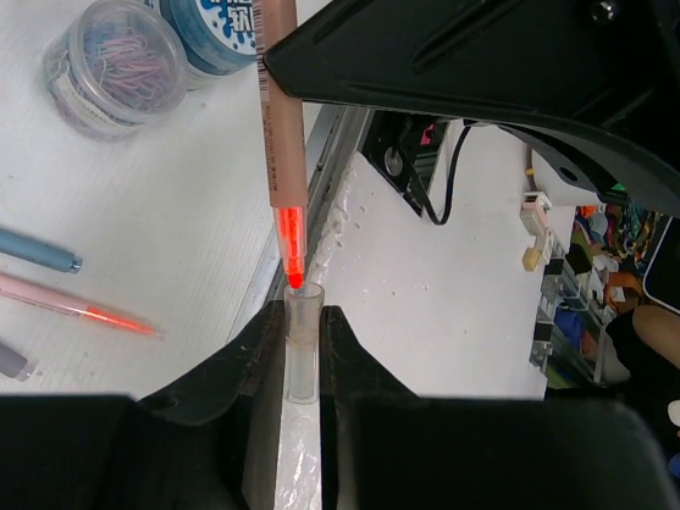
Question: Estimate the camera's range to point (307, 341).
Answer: Looks like 149 mm.

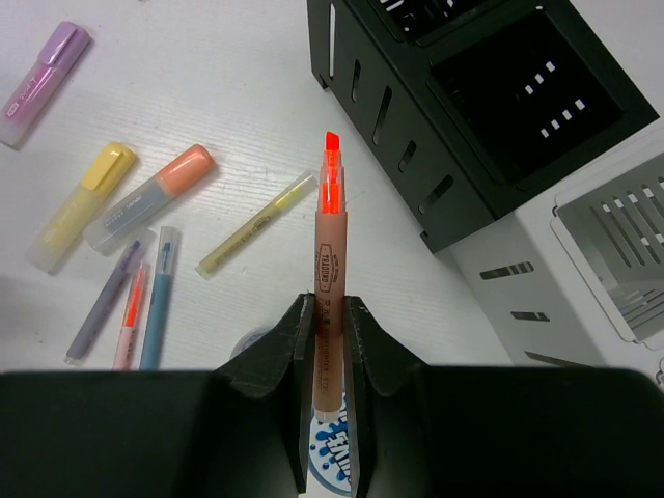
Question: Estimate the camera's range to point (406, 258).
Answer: Looks like 328 mm.

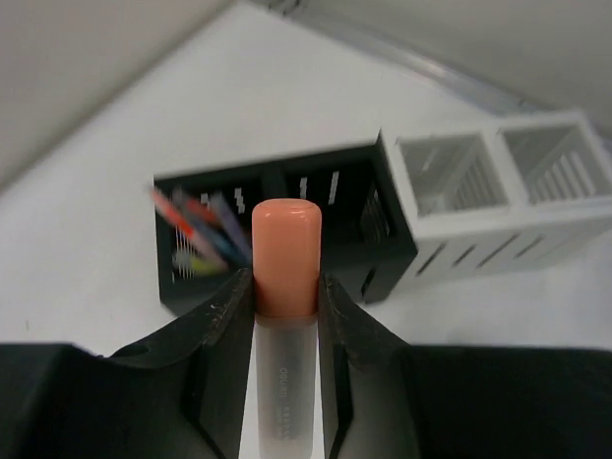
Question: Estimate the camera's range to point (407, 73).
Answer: Looks like 532 mm.

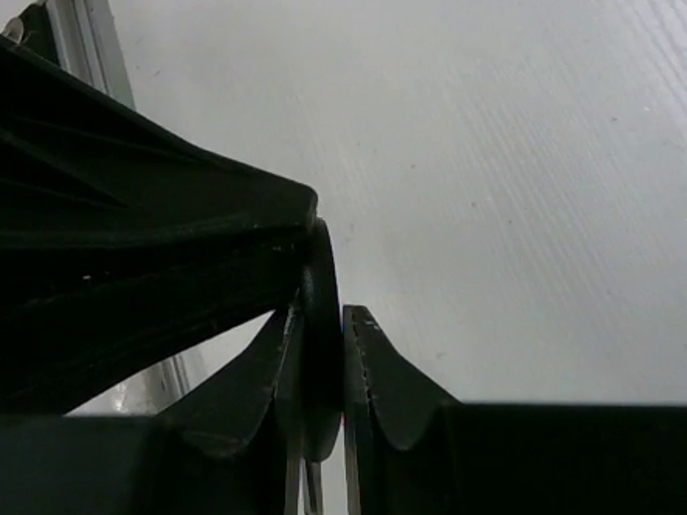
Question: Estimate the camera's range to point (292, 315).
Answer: Looks like 131 mm.

